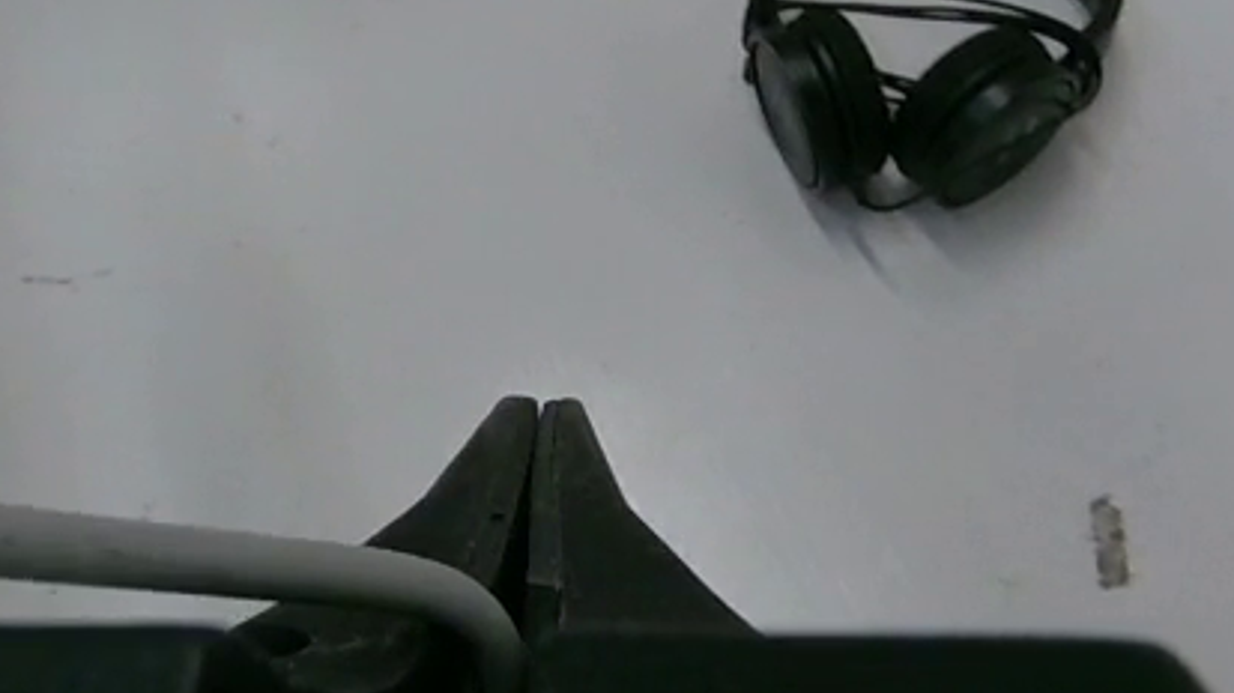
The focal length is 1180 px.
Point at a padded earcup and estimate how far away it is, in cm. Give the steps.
Location: (987, 106)
Edges: (916, 180), (1045, 51)
Apparent span = sqrt((1045 - 916)**2 + (180 - 51)**2) = 182 px
True span ~ 6.3 cm
Depth = focal length * true span / apparent span = 1180 * 6.3 / 182 = 40.8 cm
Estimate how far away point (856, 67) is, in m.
0.424
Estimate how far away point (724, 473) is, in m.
0.410
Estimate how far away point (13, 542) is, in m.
0.064
